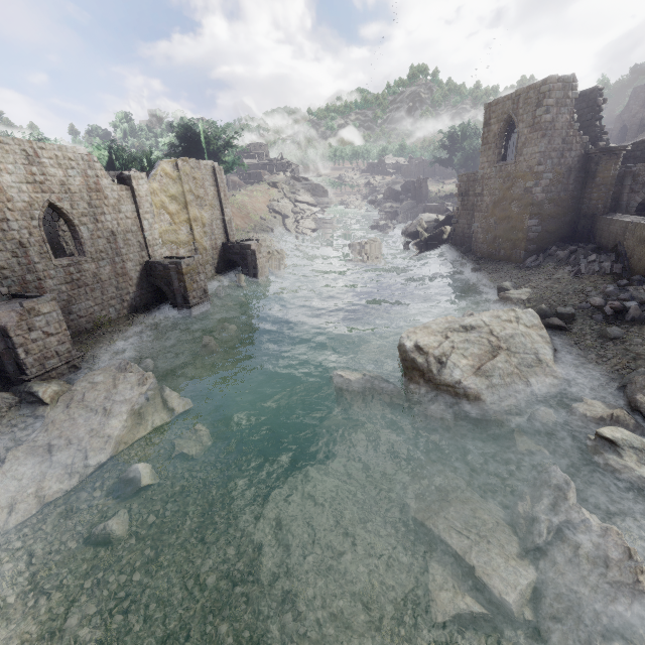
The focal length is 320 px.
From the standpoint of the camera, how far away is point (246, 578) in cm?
823

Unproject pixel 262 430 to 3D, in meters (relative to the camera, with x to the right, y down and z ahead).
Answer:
(-2.43, 4.40, 13.09)

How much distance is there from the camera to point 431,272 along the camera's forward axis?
27.9 m

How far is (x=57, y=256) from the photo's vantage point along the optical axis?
25.7 metres

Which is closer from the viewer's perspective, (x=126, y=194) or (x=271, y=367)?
(x=271, y=367)

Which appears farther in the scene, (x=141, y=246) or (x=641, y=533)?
(x=141, y=246)

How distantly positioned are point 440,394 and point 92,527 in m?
11.7

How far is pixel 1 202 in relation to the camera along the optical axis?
14.8 metres

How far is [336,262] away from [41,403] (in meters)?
27.4

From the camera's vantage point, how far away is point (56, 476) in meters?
10.3

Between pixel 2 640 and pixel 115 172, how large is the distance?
33846mm

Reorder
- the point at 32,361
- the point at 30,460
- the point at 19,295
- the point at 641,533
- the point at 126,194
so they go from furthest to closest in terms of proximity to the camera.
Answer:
the point at 126,194 → the point at 19,295 → the point at 32,361 → the point at 30,460 → the point at 641,533

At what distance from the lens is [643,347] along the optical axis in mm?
12672

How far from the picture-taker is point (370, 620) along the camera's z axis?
24.0ft

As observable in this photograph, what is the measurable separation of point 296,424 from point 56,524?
792cm

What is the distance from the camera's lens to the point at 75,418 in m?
12.2

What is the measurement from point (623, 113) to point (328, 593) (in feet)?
293

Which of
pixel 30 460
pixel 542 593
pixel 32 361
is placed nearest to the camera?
pixel 542 593

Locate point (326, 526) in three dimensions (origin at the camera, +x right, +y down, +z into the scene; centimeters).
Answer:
(10, 595, 940)

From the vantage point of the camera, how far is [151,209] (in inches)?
880

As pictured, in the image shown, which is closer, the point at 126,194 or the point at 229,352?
the point at 229,352

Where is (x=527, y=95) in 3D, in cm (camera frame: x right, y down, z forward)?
(1333, -1478, 2097)

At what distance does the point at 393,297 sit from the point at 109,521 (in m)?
21.7
